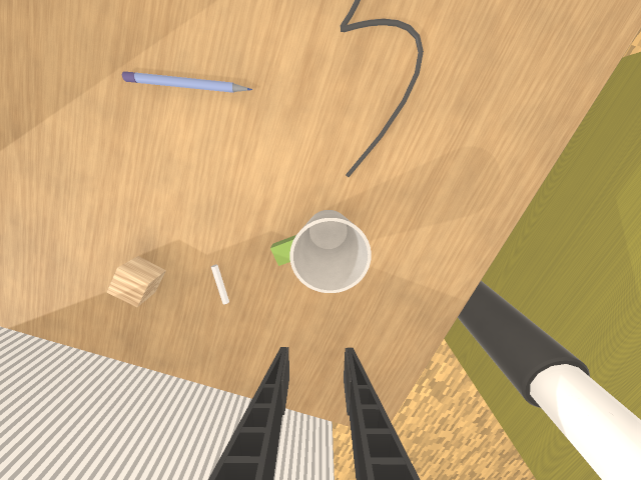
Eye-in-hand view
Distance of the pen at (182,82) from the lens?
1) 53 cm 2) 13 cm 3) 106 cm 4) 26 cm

4)

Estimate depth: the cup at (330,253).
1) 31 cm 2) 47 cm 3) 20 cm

1)

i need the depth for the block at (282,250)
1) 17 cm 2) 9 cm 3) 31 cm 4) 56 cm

3)

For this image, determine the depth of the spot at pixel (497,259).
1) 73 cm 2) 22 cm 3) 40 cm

1)

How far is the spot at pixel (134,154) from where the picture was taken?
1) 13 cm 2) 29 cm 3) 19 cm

2)

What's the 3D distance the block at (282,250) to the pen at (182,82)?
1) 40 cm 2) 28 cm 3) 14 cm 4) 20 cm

4)

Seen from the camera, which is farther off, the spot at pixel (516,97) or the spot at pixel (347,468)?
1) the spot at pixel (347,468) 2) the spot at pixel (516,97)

1)

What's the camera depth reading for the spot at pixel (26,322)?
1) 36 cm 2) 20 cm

1)

